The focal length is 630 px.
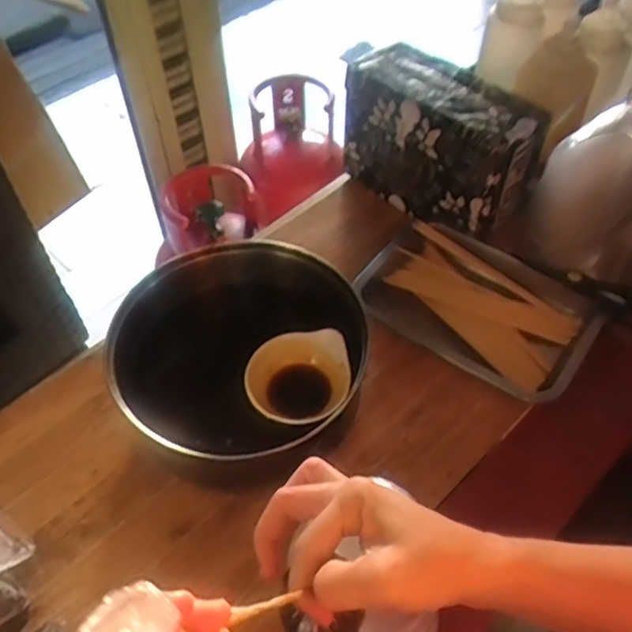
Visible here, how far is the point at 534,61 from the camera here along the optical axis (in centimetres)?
86.3

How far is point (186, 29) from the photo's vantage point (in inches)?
51.24

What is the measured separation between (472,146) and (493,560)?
49.5cm

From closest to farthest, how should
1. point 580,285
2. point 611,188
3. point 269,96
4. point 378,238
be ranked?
point 611,188 → point 580,285 → point 378,238 → point 269,96

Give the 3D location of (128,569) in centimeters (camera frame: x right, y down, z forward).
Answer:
(-17.1, 23.1, 57.7)

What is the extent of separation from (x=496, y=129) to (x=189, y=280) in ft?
1.24

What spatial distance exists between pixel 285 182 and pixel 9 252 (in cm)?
93.6

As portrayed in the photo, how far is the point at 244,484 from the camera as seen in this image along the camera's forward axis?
61.1 centimetres

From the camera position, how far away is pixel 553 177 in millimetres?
723

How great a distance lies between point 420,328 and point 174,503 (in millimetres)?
326

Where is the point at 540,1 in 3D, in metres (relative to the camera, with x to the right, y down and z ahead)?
(0.266, -0.372, 0.749)

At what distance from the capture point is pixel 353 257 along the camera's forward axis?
31.77 inches

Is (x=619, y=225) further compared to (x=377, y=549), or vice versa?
(x=619, y=225)

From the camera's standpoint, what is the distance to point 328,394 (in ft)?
2.08

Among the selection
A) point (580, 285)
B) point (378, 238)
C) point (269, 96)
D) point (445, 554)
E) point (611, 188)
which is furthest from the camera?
point (269, 96)

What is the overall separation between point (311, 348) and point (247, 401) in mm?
84

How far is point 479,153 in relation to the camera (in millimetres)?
703

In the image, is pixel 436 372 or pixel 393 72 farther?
pixel 393 72

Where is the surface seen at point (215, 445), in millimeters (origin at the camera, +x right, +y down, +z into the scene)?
(-93, 120, 586)

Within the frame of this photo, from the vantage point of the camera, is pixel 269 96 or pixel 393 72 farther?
pixel 269 96

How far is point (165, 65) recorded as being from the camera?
138.7cm

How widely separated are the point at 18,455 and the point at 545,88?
0.81 metres

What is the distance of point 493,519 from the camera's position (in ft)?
2.56
